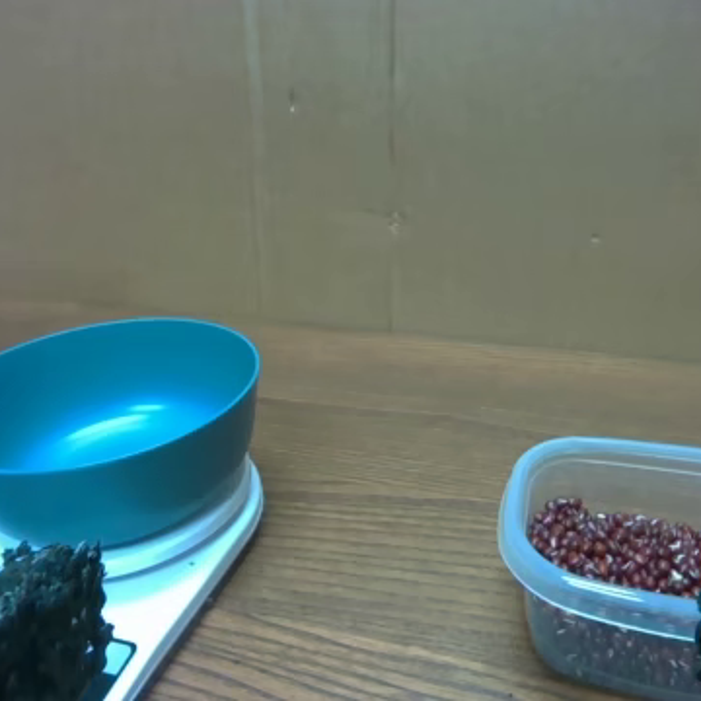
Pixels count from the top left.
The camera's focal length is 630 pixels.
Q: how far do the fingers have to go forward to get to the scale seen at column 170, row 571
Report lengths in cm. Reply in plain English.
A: The forward offset of the scale seen at column 170, row 571 from the gripper's fingertips along the approach axis is 17.2 cm.
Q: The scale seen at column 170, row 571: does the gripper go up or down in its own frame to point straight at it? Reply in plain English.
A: In gripper coordinates, the vertical direction toward the scale seen at column 170, row 571 is down.
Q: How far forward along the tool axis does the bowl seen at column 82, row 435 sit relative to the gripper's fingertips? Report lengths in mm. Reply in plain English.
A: For the fingertips to be even with the bowl seen at column 82, row 435, the arm must advance 263 mm.
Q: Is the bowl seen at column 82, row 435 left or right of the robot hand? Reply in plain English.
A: Compared with the jaws, the bowl seen at column 82, row 435 is off to the left.
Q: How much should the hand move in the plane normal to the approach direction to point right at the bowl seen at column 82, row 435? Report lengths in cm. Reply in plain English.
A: The alignment correction needed for the bowl seen at column 82, row 435 in the gripper frame is 20.9 cm to the left and 14.2 cm down.
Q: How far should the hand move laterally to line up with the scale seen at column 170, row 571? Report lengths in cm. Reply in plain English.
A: Laterally, the scale seen at column 170, row 571 lies away from the gripper tips by 12.5 cm to the left.
